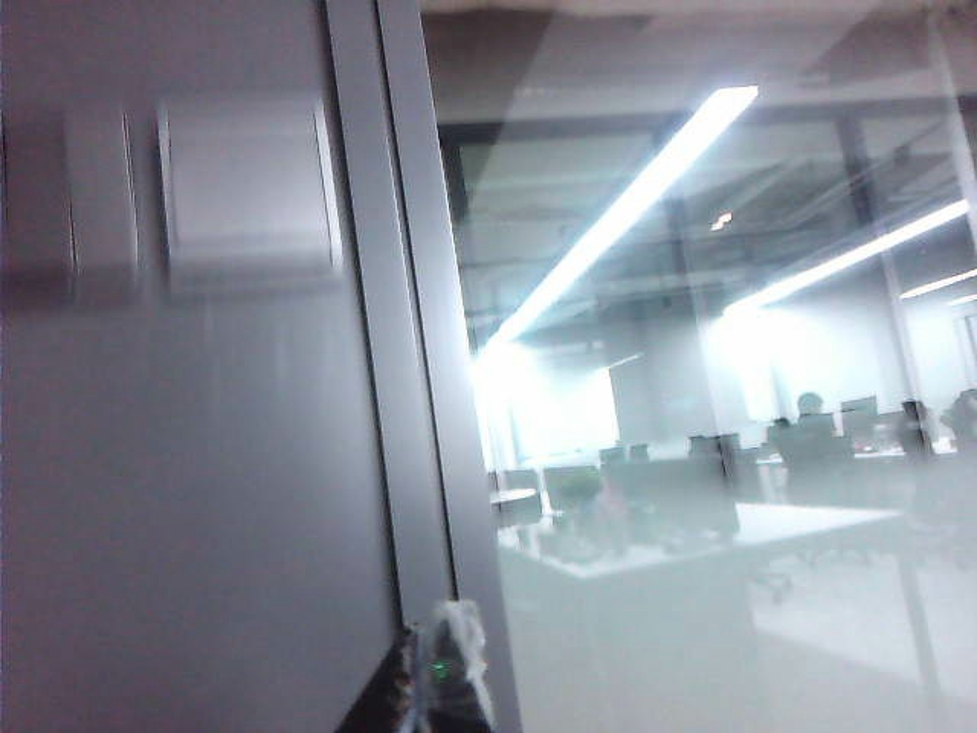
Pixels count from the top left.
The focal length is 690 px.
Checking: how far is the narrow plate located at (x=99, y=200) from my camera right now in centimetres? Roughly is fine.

34

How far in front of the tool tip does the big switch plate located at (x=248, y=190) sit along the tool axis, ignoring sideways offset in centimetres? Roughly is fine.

30

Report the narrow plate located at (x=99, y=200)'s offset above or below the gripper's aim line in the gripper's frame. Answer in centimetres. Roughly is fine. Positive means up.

-3

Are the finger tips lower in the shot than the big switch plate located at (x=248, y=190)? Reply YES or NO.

YES

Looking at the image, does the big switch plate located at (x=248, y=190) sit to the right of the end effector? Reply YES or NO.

NO

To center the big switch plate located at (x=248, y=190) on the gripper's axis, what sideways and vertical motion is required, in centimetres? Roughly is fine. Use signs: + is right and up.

-13, -3

